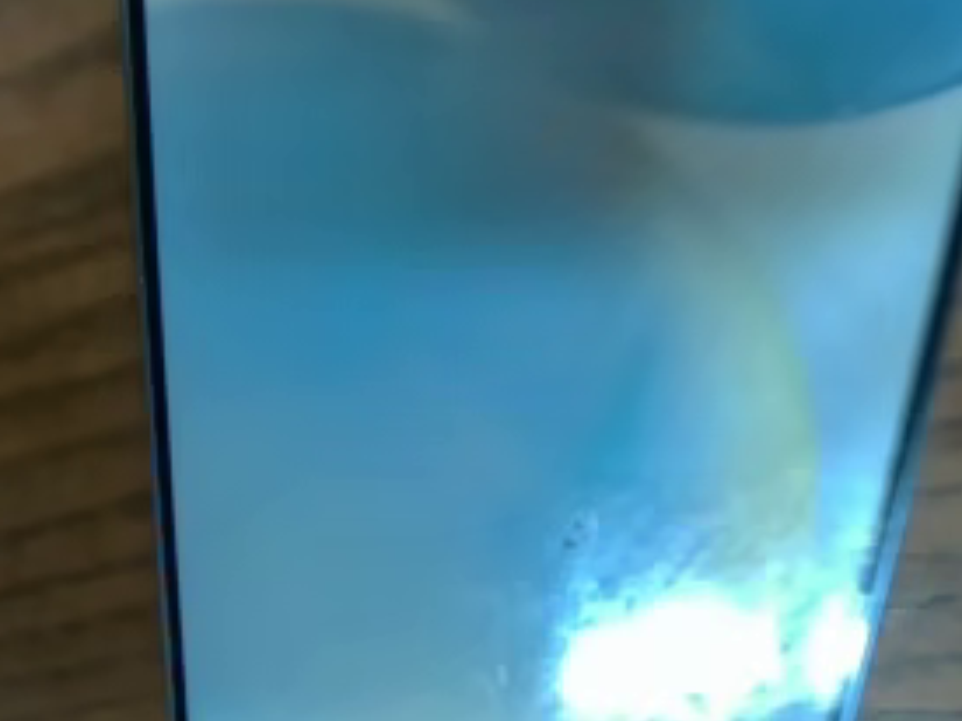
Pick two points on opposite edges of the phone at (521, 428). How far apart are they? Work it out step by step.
Real span ~ 7.5 cm
Endpoints: (155, 428), (914, 428)
Span in pixels = 914 - 155 = 759 px
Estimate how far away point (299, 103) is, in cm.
9.8
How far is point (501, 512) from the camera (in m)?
0.115
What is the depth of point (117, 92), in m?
0.108
